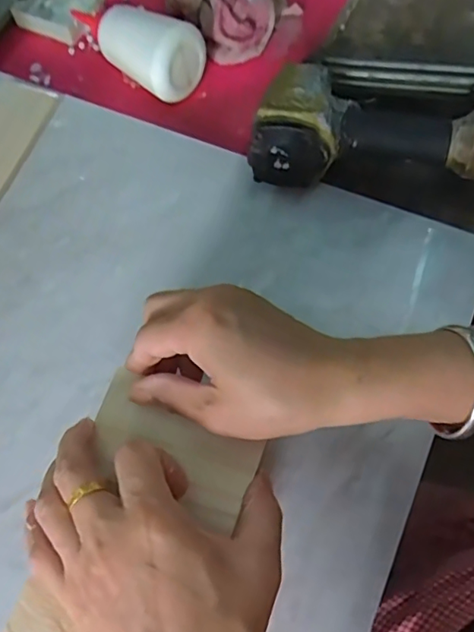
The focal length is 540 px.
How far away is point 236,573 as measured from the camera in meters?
0.249

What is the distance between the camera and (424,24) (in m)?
0.545

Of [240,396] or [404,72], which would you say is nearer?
[240,396]

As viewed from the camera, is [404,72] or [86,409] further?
[404,72]

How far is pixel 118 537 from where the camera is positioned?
0.249 meters

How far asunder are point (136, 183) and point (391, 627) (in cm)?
37.9

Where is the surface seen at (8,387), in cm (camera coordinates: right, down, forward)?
(-16.6, 5.2, 38.8)

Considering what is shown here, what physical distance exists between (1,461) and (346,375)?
0.820ft

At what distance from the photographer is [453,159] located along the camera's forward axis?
41.6cm

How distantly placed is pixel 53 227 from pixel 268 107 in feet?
0.646

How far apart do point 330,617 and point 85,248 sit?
0.318 meters

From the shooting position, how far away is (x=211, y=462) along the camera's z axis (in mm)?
310

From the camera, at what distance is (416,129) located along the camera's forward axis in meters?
0.434

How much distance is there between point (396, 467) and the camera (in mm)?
363

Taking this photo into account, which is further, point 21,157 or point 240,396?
point 21,157

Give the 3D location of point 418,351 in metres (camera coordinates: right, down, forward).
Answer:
(0.094, 0.018, 0.284)

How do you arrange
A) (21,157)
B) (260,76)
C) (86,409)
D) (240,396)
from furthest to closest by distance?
1. (260,76)
2. (21,157)
3. (86,409)
4. (240,396)

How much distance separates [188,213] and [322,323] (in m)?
0.140

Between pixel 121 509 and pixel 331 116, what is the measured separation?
0.315 meters

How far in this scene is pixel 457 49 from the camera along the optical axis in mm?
535

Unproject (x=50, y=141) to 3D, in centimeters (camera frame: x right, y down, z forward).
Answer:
(-16.7, -15.6, 48.6)

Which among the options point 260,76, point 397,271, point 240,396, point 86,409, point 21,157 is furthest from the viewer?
point 260,76

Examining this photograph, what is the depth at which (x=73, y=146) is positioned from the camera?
0.481 metres
